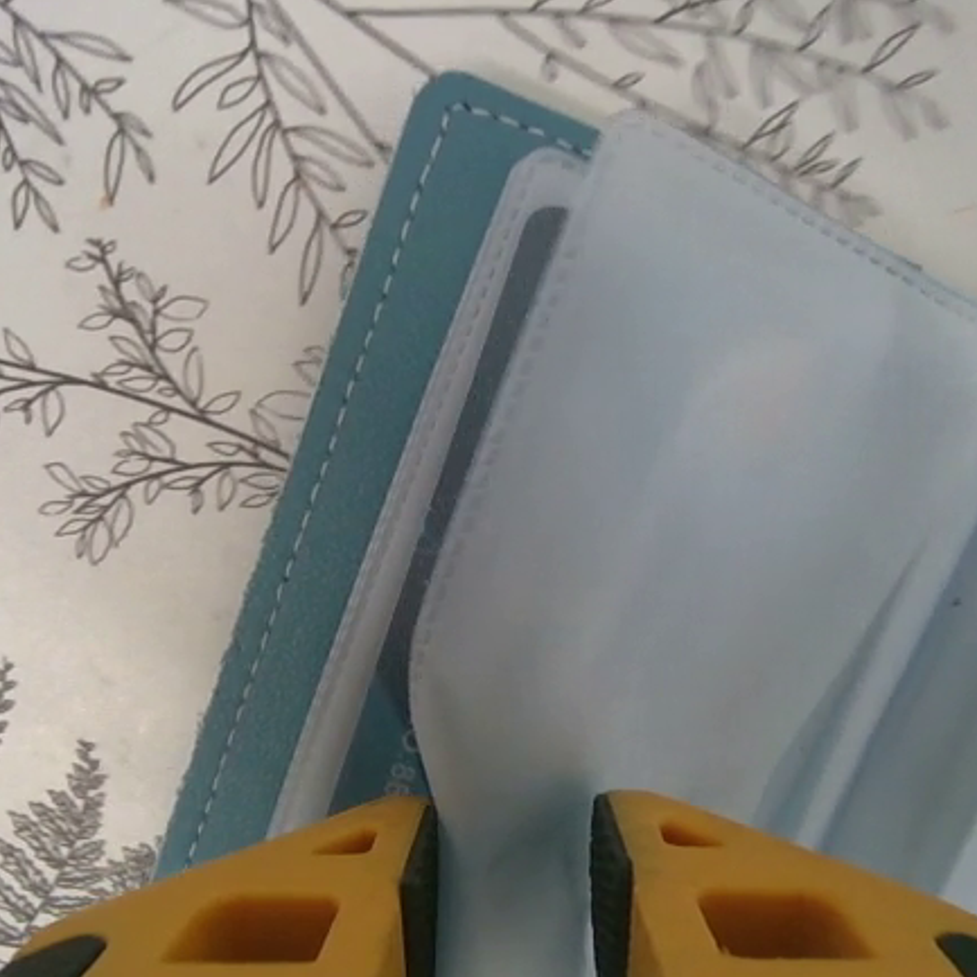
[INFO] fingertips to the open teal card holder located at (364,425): 0.046 meters.
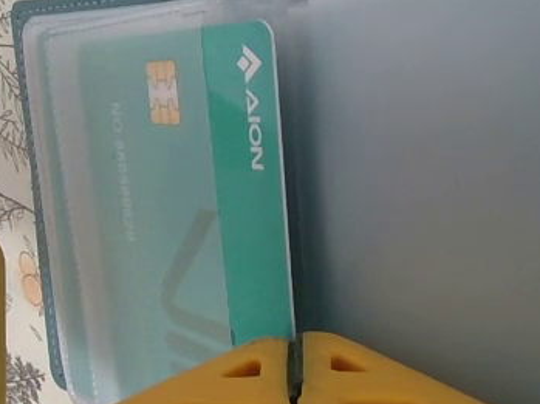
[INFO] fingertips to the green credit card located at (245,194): 0.028 meters.
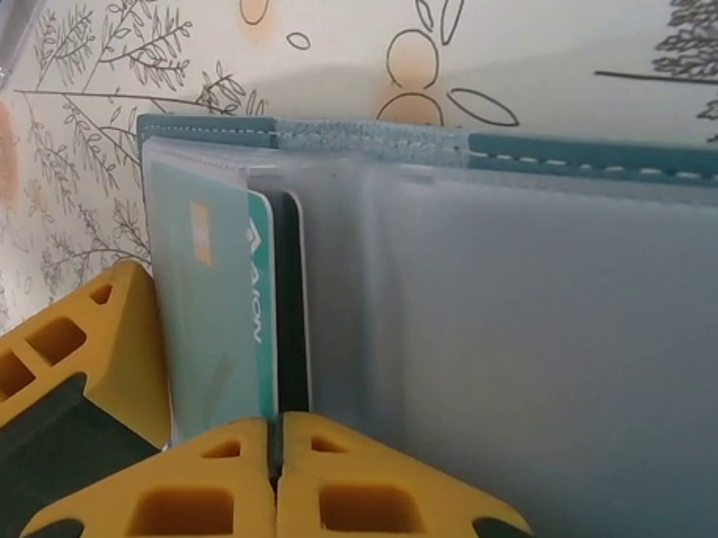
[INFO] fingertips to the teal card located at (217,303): 0.028 meters.
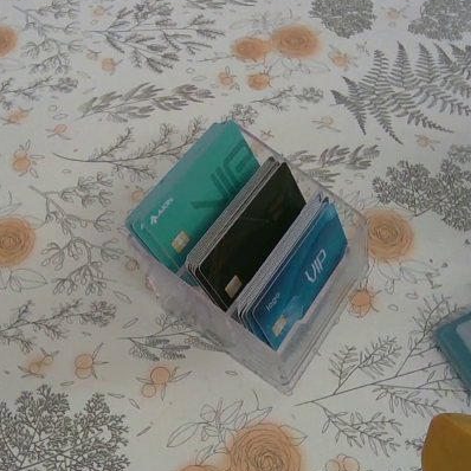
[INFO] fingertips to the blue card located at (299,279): 0.183 meters.
